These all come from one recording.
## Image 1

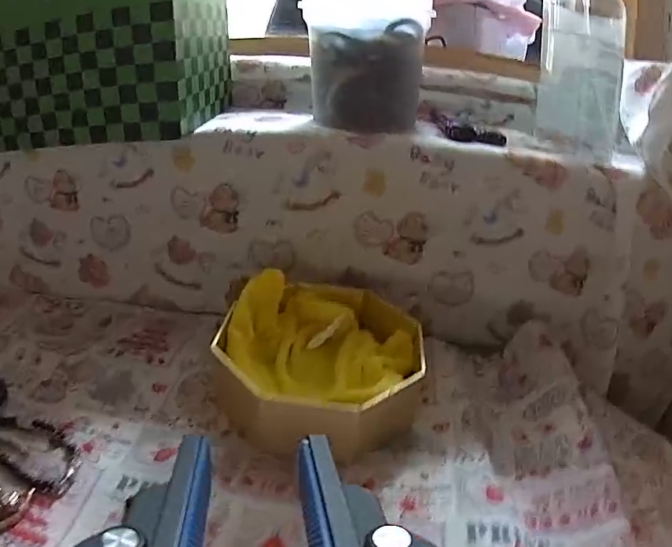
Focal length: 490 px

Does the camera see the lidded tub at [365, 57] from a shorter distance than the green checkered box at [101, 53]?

Nope

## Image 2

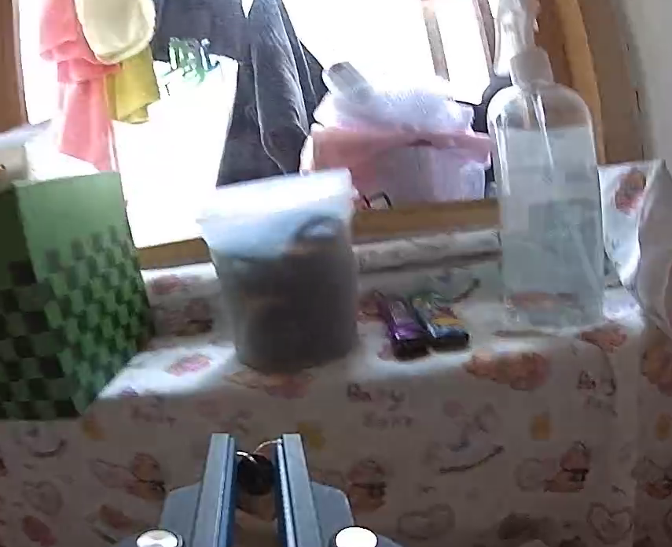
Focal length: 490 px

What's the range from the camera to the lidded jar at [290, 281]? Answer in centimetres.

25.2

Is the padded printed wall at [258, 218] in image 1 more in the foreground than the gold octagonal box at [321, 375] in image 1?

Nope

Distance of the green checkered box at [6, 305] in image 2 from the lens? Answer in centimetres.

20.7

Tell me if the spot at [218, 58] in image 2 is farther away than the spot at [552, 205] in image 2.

Yep

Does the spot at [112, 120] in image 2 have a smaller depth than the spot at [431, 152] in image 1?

Nope

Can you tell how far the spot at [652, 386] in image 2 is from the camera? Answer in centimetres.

23.9

